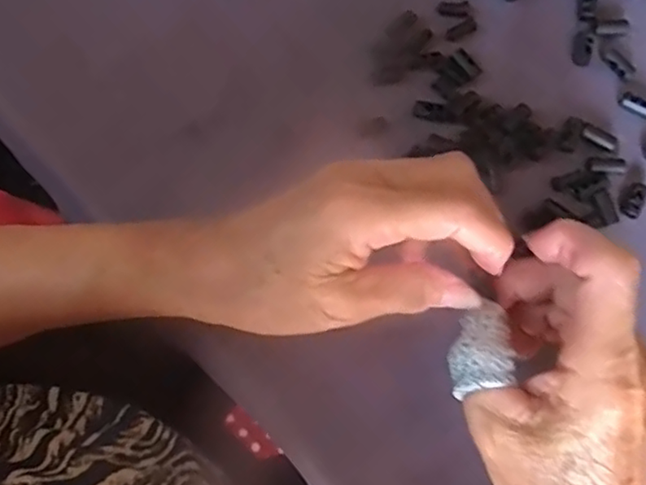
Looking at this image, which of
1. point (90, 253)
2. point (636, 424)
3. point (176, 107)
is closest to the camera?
point (636, 424)

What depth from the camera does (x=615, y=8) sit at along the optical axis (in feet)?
1.164

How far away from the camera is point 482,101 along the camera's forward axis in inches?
13.57

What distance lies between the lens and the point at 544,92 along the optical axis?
0.347m

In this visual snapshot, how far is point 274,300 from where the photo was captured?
24.8 cm

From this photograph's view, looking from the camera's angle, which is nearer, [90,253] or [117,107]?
[90,253]

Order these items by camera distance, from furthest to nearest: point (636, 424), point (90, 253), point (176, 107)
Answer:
point (176, 107) > point (90, 253) > point (636, 424)

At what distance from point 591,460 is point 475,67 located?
0.209 metres

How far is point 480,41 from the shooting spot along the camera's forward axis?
0.351m

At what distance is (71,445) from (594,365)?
0.844 ft

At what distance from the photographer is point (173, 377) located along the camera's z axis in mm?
530

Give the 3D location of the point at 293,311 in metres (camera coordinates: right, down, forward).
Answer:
(-0.012, 0.027, 0.252)

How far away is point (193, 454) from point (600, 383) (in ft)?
0.774

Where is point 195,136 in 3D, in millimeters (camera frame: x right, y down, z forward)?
(-69, -58, 333)

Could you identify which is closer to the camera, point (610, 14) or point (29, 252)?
point (29, 252)

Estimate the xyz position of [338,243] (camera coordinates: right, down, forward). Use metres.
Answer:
(0.005, 0.000, 0.238)

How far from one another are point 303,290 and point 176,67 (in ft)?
0.539

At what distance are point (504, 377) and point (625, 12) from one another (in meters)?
0.233

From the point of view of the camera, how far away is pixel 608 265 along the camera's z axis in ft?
0.761

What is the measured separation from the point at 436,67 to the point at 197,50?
133 mm

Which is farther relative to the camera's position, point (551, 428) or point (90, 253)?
point (90, 253)

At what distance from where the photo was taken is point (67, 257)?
0.267 m

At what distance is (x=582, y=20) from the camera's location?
35.5 cm
